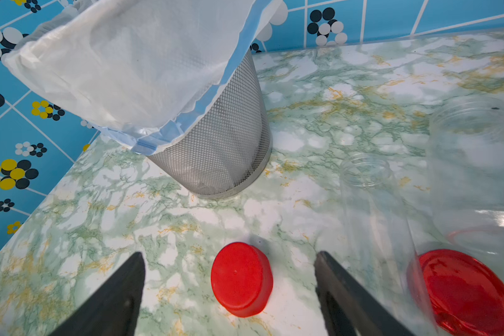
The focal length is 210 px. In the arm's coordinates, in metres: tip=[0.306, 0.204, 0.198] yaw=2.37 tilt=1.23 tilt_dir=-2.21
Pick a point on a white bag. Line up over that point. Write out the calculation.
White bag: at (136, 66)
Where the gripper would land: (288, 314)
Gap right in the picture ≈ -0.051 m
Gap up in the picture ≈ 0.113 m
Picture right, in the arm's axes = (cos(yaw), sin(yaw)) = (cos(2.37), sin(2.37)) = (-0.717, 0.697)
Picture up, in the arm's axes = (-sin(yaw), cos(yaw)) = (-0.697, -0.717)
Move = gap right × picture right + gap up × picture up = -0.051 × (-0.717, 0.697) + 0.113 × (-0.697, -0.717) = (-0.042, -0.117) m
New position = tip + move = (0.306, 0.204) + (-0.042, -0.117) = (0.264, 0.087) m
Length of the move = √((-0.042)² + (-0.117)²) = 0.124 m
Lined up to begin with (within 0.02 m)? 0.124 ≥ 0.02, so no
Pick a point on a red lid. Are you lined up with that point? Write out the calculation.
Red lid: at (240, 275)
Where the gripper would land: (288, 314)
Gap right in the picture ≈ -0.041 m
Gap up in the picture ≈ 0.031 m
Picture right, in the arm's axes = (cos(yaw), sin(yaw)) = (cos(2.37), sin(2.37)) = (-0.717, 0.697)
Picture up, in the arm's axes = (-sin(yaw), cos(yaw)) = (-0.697, -0.717)
Move = gap right × picture right + gap up × picture up = -0.041 × (-0.717, 0.697) + 0.031 × (-0.697, -0.717) = (0.008, -0.051) m
New position = tip + move = (0.306, 0.204) + (0.008, -0.051) = (0.314, 0.153) m
Length of the move = √(0.008² + (-0.051)²) = 0.052 m
Lined up (within 0.02 m)? 0.052 ≥ 0.02, so no
